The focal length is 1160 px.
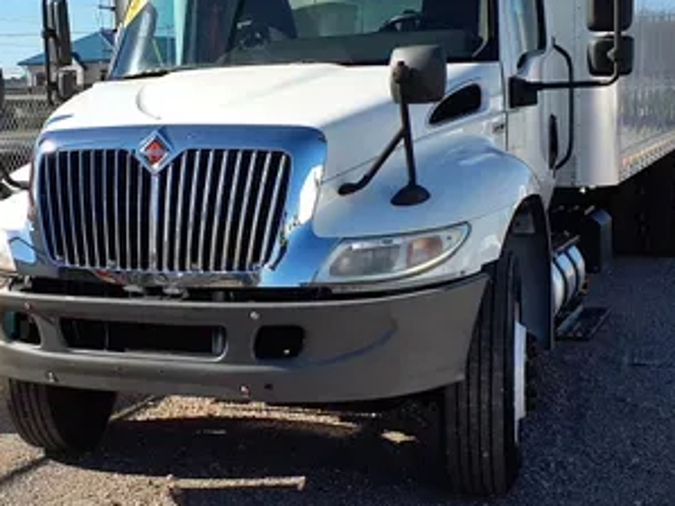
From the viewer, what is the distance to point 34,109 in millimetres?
9998

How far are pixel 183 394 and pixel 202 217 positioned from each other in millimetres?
644

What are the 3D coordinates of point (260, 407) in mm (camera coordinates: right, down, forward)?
(-397, 797, 6025)

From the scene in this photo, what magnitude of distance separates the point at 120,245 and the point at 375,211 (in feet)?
3.11

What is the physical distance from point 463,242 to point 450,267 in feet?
0.37

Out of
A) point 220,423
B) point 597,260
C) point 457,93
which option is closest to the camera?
point 457,93

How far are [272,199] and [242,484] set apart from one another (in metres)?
1.46

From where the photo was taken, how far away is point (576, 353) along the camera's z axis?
766 cm

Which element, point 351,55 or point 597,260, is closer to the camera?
point 351,55

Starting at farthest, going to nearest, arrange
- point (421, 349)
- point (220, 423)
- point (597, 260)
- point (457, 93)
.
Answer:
1. point (597, 260)
2. point (220, 423)
3. point (457, 93)
4. point (421, 349)

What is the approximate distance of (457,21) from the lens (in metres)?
5.37

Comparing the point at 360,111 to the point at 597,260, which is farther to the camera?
the point at 597,260

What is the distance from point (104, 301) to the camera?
421 centimetres

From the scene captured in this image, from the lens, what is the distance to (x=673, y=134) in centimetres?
1113

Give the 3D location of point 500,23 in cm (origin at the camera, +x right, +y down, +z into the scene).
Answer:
(72, -104, 541)

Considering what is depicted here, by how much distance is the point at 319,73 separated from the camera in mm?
4954

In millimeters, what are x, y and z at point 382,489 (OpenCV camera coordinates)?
(180, 978, 4928)

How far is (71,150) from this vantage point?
14.5ft

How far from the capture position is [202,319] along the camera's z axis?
4100 millimetres

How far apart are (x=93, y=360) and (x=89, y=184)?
67 cm

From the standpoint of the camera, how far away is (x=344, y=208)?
419 cm

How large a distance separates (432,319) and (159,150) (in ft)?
3.79

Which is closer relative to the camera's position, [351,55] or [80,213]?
[80,213]
